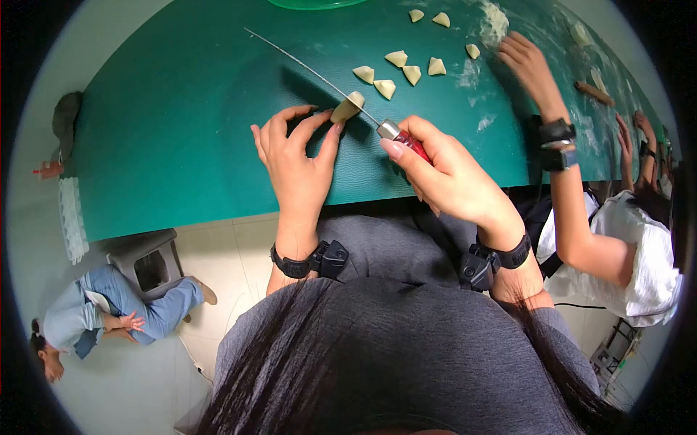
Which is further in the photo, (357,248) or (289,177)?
(357,248)

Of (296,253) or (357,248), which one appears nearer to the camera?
(296,253)

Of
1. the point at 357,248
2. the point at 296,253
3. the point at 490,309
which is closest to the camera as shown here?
the point at 490,309

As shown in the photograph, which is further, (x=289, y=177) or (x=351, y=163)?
(x=351, y=163)

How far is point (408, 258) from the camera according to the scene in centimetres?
32.2

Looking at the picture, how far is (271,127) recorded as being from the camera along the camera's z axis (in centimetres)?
23.3

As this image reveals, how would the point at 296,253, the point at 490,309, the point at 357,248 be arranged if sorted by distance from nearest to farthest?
the point at 490,309 < the point at 296,253 < the point at 357,248

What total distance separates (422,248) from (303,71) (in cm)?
31.5

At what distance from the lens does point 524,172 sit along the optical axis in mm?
276

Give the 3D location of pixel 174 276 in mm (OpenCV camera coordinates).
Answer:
(-1015, 347, 987)

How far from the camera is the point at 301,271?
0.30 m

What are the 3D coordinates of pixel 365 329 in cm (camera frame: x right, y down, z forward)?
(1.6, 10.3, 18.8)

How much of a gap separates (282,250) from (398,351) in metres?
0.19

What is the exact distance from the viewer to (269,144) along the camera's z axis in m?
0.24

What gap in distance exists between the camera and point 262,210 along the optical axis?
11.56 inches

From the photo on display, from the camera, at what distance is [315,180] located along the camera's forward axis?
0.808ft

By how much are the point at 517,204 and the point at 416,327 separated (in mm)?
458

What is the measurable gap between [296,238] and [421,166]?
0.562ft

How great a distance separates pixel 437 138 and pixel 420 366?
0.654 feet

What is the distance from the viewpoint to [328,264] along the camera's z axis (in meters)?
0.30

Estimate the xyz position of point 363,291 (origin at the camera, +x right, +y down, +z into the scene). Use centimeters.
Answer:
(1.7, 7.9, 23.2)

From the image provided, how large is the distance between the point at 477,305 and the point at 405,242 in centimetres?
16.2

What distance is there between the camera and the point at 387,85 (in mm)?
246
